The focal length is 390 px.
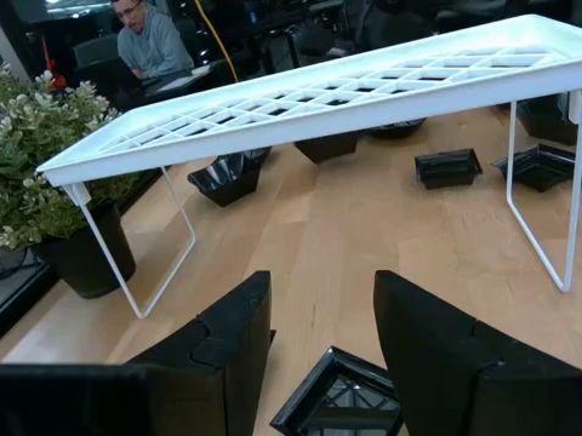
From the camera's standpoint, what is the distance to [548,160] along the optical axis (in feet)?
1.201

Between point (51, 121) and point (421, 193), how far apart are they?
1.142ft

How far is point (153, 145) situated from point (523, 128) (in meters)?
0.443

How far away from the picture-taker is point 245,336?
0.070m

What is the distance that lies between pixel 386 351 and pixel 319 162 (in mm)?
468

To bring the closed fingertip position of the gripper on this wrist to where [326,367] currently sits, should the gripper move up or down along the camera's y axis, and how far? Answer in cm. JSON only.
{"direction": "down", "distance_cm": 7.2}

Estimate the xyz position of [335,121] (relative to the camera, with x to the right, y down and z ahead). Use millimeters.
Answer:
(24, -52, 212)

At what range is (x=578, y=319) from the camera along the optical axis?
0.241 m

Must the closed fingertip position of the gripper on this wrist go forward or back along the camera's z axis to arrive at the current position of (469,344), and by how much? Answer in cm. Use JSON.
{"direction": "back", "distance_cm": 4.4}

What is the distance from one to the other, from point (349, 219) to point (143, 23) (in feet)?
7.540

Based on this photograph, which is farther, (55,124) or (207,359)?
(55,124)

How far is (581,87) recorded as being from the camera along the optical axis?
183 millimetres

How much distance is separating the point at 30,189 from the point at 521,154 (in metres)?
0.439

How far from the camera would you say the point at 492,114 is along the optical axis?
0.549m

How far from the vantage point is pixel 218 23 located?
9.600 ft

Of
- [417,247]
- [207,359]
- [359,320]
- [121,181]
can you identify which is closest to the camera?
[207,359]

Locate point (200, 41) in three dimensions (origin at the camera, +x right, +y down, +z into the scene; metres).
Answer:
(-0.631, -1.229, 2.727)

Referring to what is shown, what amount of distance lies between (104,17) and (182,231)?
377.9cm

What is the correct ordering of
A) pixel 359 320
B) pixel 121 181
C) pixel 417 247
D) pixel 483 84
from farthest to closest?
1. pixel 121 181
2. pixel 417 247
3. pixel 359 320
4. pixel 483 84

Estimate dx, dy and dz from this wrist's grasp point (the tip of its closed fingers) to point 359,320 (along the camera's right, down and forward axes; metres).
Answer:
(0.041, 0.054, 0.175)

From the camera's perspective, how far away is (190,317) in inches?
13.04

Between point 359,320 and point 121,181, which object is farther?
point 121,181

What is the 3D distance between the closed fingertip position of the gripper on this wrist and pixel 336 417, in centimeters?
14.2

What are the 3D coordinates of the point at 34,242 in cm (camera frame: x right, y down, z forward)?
(-20.8, 2.0, 31.2)

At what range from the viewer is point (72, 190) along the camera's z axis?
10.91 inches

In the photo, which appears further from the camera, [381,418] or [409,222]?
[409,222]

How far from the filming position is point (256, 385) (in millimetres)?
83
